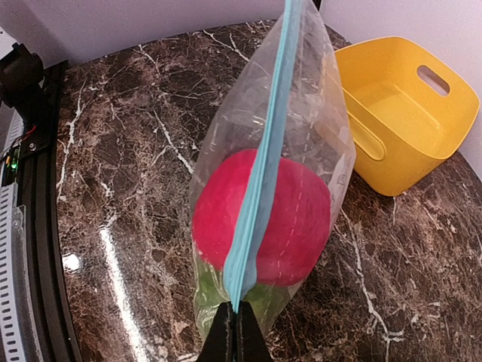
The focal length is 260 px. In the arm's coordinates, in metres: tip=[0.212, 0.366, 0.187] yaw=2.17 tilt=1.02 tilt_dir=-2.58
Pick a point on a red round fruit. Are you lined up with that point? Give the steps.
Red round fruit: pixel (297, 218)
Spot straight below the gripper: (228, 323)
Error right in the image ~ 0.026 m
Error up in the image ~ 0.037 m
Image right, in the arm's axes = (cos(yaw), sin(yaw)) = (cos(2.17), sin(2.17)) = (-0.564, 0.826)
Image up, in the arm's axes = (-sin(yaw), cos(yaw)) = (-0.826, -0.564)
Move = error right * image right + error up * image up = 0.026 * (-0.564, 0.826) + 0.037 * (-0.826, -0.564) = (-0.045, 0.001) m
New position = tip + move = (0.212, 0.366) + (-0.045, 0.001) = (0.167, 0.367) m
Distance to move = sqrt((-0.045)**2 + 0.001**2) = 0.045 m
Lined up (within 0.02 m)? 0.045 >= 0.02, so no
